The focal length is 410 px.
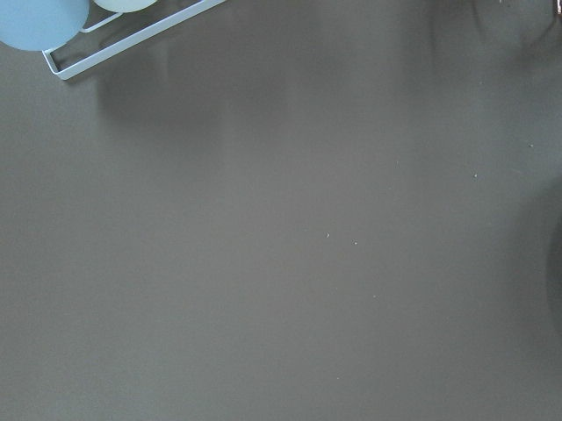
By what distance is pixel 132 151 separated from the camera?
1.266ft

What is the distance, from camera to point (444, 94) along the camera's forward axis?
389 mm

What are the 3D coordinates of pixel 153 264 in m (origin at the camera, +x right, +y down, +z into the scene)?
(-0.119, 0.048, 0.378)

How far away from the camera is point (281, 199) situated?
383 millimetres

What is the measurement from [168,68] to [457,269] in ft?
1.090

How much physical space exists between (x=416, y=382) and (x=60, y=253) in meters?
0.349

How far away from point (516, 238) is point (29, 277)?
45.4 centimetres

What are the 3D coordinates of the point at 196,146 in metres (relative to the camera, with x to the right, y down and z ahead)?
(-0.080, -0.062, 0.386)

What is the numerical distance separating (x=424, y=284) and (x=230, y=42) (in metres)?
0.293

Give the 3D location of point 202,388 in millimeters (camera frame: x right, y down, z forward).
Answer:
(-72, 160, 370)

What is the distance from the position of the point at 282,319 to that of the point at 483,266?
0.193 meters

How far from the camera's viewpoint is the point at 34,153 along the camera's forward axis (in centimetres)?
38.6

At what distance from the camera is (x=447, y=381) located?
371 mm

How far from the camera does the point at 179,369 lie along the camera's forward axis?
0.372 metres

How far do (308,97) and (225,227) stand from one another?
0.481ft

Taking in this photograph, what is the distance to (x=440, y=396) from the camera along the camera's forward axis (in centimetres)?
37.0

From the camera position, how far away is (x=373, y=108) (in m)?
0.388

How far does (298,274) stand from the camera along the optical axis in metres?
0.378
